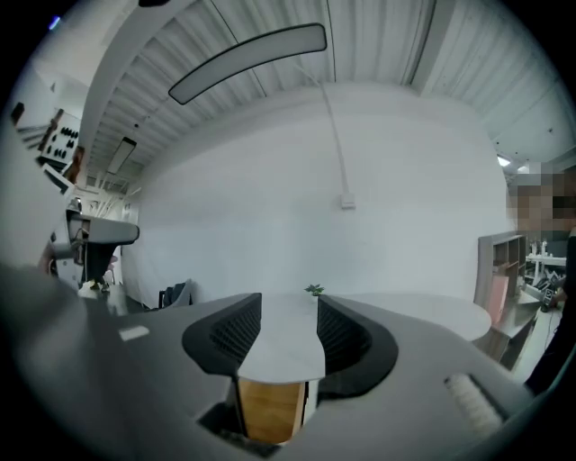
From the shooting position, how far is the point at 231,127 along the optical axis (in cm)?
107.8

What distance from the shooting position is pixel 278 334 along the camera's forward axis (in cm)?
51.8

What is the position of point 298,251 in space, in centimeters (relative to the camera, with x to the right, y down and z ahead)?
(4.6, 14.2, 82.4)

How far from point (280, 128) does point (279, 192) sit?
56.4 centimetres

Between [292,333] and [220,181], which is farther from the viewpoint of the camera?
[220,181]

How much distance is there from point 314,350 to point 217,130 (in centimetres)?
187.7

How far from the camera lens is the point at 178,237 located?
1.112m

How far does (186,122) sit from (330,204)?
1.915 metres

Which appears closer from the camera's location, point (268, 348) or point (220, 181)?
point (268, 348)

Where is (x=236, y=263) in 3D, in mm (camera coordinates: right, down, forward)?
(-394, 251, 923)

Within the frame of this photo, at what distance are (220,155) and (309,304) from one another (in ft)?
4.536

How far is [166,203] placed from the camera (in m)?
1.227

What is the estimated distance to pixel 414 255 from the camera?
2.130 ft

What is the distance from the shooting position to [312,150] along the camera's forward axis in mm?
860

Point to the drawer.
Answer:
(265, 410)

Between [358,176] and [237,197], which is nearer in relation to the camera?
[358,176]

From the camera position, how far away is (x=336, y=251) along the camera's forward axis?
0.771 metres

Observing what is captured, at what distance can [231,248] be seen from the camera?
94.3 cm
